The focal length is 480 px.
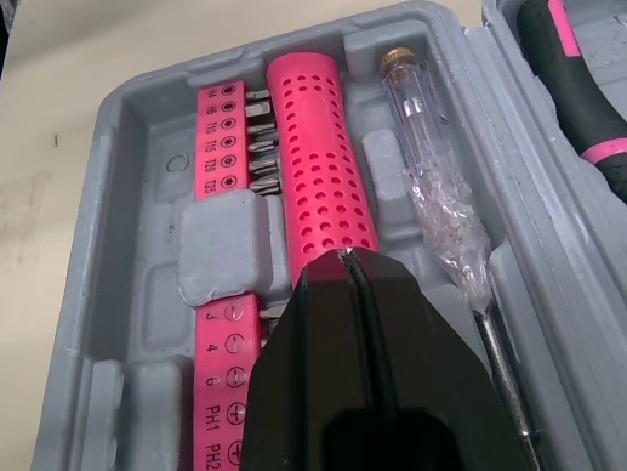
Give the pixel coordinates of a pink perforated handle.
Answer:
(315, 145)

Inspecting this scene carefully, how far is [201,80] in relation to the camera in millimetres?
159

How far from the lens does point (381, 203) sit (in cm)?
12.9

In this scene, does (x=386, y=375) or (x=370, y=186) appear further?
(x=370, y=186)

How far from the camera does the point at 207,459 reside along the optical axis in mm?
101

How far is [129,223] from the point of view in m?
0.145

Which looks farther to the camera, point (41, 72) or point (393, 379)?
point (41, 72)

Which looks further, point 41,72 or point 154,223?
point 41,72

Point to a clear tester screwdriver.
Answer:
(423, 158)

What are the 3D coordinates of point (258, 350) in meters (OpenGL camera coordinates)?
(-0.013, -0.026, -0.111)

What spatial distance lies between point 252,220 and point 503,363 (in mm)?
68

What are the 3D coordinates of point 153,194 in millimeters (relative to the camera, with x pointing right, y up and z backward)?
(-53, 13, -155)

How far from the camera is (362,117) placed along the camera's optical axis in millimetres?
149

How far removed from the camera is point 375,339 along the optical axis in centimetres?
6.8

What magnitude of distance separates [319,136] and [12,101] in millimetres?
168

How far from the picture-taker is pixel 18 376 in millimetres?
143

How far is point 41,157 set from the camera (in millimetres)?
190

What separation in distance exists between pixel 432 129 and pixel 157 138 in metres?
0.094

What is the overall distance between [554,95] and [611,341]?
0.222 ft
